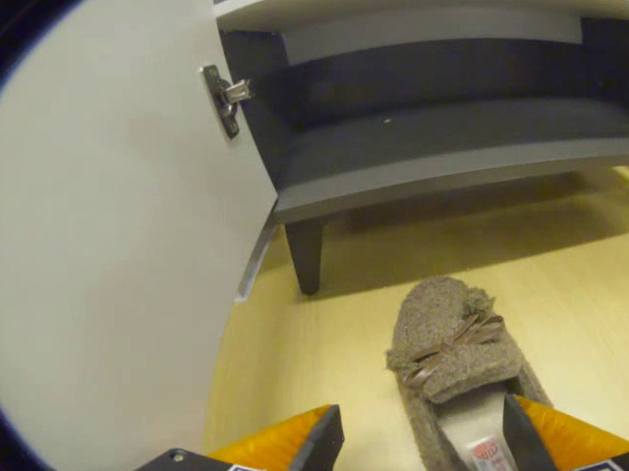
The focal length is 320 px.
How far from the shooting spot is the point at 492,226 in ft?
1.028

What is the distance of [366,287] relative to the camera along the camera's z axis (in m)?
0.309

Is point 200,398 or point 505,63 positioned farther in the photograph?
point 505,63

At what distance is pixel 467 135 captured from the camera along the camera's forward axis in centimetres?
24.9

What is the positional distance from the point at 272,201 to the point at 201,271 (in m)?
0.106

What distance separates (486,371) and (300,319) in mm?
202

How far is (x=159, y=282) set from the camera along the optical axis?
0.402ft

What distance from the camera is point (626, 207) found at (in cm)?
24.4

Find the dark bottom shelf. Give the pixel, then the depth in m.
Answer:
(463, 153), 0.223 m

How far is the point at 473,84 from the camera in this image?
1.228ft

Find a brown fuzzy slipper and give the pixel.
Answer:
(463, 397)

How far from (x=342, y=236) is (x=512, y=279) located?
0.685ft

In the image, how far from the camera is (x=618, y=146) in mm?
168

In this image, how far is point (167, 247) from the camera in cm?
13.2

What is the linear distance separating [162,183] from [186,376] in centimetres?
9.6

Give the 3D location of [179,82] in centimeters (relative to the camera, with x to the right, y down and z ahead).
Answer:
(-8.2, -9.2, 14.2)

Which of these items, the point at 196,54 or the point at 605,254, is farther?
the point at 605,254

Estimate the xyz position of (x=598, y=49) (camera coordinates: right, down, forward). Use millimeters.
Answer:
(384, -347, 245)

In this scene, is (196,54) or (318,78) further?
(318,78)
